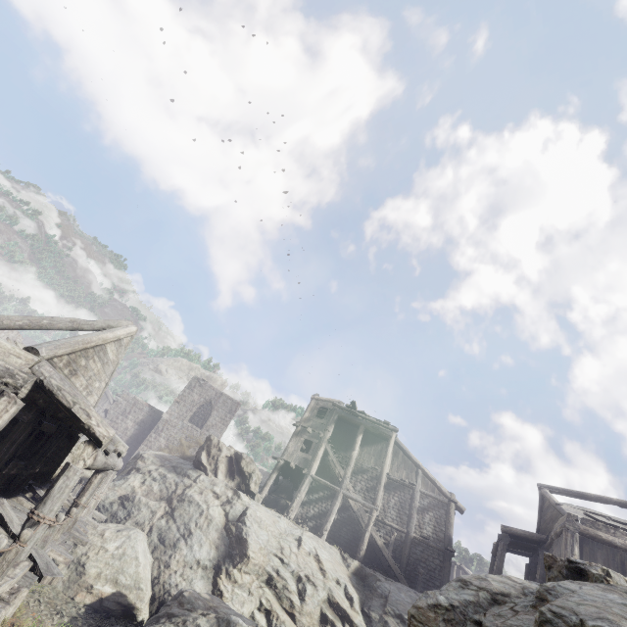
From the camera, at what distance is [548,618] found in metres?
3.39

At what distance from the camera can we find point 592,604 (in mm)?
3449

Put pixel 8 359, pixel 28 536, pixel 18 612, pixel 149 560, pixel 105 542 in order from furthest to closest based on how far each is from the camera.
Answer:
pixel 149 560 → pixel 105 542 → pixel 18 612 → pixel 8 359 → pixel 28 536

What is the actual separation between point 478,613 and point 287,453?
19.1 m

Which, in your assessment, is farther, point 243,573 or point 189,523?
point 189,523

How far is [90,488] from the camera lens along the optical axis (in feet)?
33.4

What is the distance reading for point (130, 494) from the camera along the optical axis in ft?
54.3

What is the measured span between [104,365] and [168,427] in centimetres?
2145

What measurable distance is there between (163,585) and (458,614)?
42.1ft

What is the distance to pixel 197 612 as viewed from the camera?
836cm

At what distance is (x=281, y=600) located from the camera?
526 inches

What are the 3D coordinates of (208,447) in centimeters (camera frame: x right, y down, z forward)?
(-633, 804, 1884)

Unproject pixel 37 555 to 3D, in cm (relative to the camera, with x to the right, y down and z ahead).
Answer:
(-600, 528, 682)

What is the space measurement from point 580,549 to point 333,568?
11286 mm

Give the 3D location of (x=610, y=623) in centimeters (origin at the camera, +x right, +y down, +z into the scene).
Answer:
(283, 295, 299)

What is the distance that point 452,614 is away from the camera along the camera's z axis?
5.01 meters

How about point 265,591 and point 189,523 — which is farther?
point 189,523

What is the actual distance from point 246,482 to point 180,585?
557 cm

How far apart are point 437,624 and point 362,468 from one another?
20.1 meters

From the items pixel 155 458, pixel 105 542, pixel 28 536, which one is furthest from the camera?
pixel 155 458

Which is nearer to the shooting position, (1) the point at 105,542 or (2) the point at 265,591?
(1) the point at 105,542

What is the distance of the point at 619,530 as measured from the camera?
1423 centimetres

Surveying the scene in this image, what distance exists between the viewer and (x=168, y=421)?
30766mm
